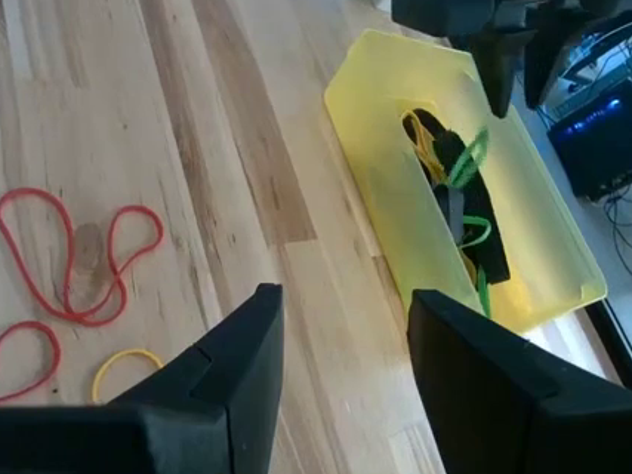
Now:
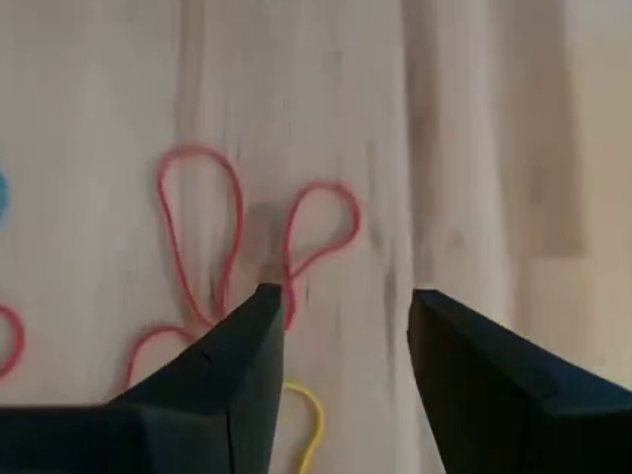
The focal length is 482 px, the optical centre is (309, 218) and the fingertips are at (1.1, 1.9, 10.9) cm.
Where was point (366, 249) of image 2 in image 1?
[171, 249]
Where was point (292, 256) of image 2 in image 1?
[116, 260]
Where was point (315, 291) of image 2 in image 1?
[138, 280]
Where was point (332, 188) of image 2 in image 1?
[138, 210]
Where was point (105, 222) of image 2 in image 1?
out of view
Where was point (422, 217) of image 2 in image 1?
[205, 225]
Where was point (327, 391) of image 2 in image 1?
[161, 349]
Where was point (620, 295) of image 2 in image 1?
[343, 259]
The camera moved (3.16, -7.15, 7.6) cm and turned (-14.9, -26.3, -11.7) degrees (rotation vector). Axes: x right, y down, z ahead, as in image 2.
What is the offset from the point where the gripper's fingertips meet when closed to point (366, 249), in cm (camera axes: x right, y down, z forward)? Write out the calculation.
Same point in image 1: (171, 249)
Lens distortion: small
Corrected for the turn = (171, 249) rotated by (14.9, 26.3, 11.7) degrees = (406, 116)
Shift in y = 116 − 249 = -133 px
Pixels from centre = 116 − 218 = -102 px
Depth = (focal length × move down − pixels from centre × move ahead) ÷ shift = (482 × (-7.15) − (-102) × 7.6) ÷ (-133) = (-3446.3 − (-775.2)) ÷ (-133) = -2671.1 ÷ (-133) = 20.1 cm
Right of the camera = (x − centre x) × depth ÷ focal length = (366 − 309) × 20.1 ÷ 482 = 2.4 cm
Down from the camera = (y − centre y) × depth ÷ focal length = (249 − 218) × 20.1 ÷ 482 = 1.3 cm
From the fingertips = (right, down, depth) − fingertips = (2.4, 1.3, 20.1) − (1.1, 1.9, 10.9) = (1.3, -0.6, 9.2) cm
Would closing now pinch that exact spot? no
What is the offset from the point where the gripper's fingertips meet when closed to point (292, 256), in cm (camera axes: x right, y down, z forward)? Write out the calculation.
Same point in image 1: (116, 260)
Lens distortion: small
Corrected for the turn = (116, 260) rotated by (14.9, 26.3, 11.7) degrees = (354, 118)
Shift in y = 118 − 256 = -138 px
Pixels from centre = 118 − 218 = -100 px
Depth = (focal length × move down − pixels from centre × move ahead) ÷ shift = (482 × (-7.15) − (-100) × 7.6) ÷ (-138) = (-3446.3 − (-760)) ÷ (-138) = -2686.3 ÷ (-138) = 19.5 cm
Right of the camera = (x − centre x) × depth ÷ focal length = (292 − 309) × 19.5 ÷ 482 = -0.7 cm
Down from the camera = (y − centre y) × depth ÷ focal length = (256 − 218) × 19.5 ÷ 482 = 1.5 cm
From the fingertips = (right, down, depth) − fingertips = (-0.7, 1.5, 19.5) − (1.1, 1.9, 10.9) = (-1.8, -0.4, 8.6) cm
Would closing now pinch that exact spot? no
